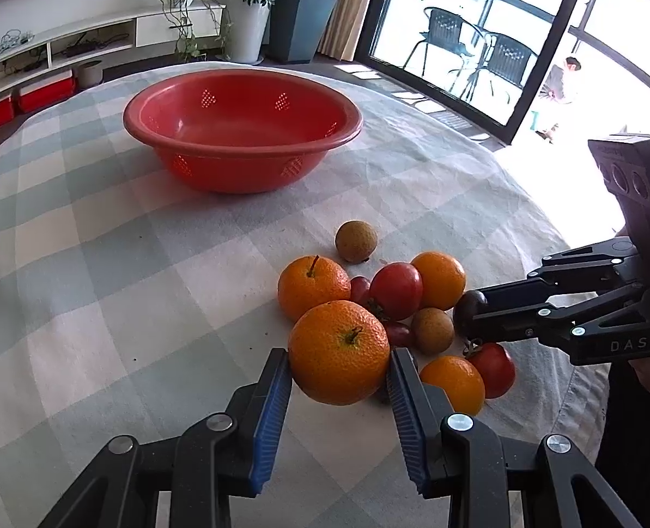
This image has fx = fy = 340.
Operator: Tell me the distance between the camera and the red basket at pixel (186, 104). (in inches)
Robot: 12.1 inches
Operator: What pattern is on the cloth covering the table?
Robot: A checked pattern
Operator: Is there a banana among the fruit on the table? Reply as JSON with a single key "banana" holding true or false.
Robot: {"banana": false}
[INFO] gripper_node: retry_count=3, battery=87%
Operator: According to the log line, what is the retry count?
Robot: 3 retries
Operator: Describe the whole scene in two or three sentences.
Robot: A cluster of fruit, including oranges and round red and brown pieces, sits on a cloth-covered table near a red plastic colander. Black gripper jaws reach in from the bottom edge, and another dark gripper comes in from the right. In the background there are a low white shelf unit, planters and a glass door leading to a bright outdoor area with chairs.
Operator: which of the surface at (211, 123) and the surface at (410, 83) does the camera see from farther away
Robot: the surface at (410, 83)
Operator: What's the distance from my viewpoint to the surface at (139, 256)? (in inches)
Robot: 8.3 inches
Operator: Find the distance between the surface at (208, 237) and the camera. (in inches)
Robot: 9.3 inches
